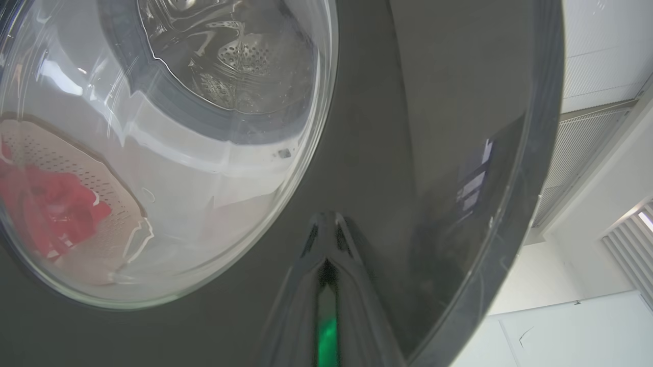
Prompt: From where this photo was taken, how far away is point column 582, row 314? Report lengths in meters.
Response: around 1.214 meters

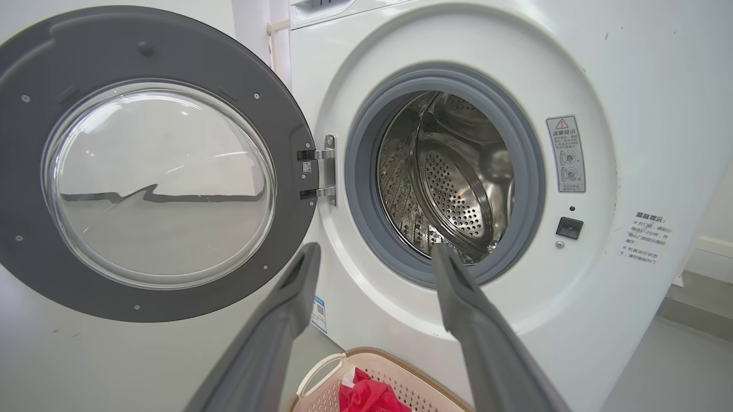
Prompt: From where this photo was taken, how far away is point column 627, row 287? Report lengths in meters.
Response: around 0.256 meters

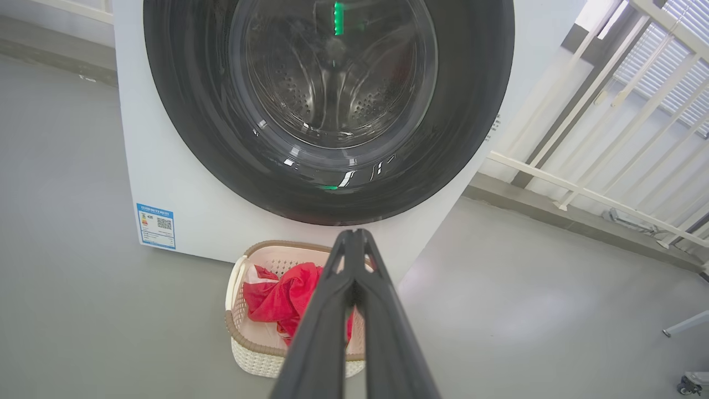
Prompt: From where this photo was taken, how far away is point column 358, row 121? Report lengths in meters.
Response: around 0.445 meters

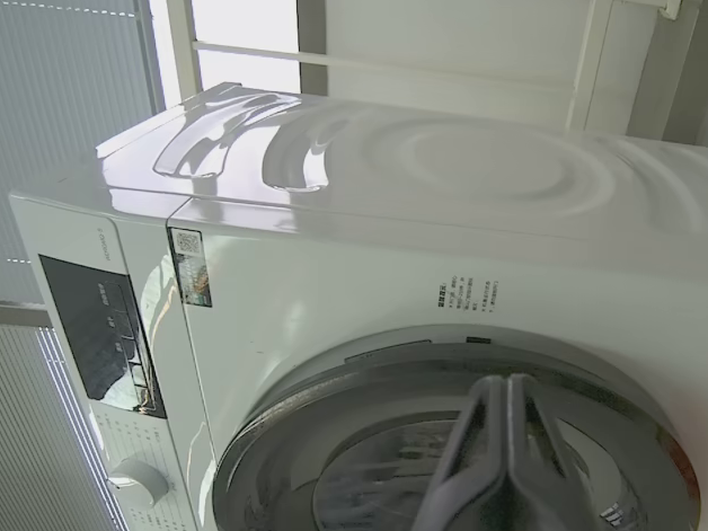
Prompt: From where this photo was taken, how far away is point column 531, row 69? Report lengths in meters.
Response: around 1.101 meters

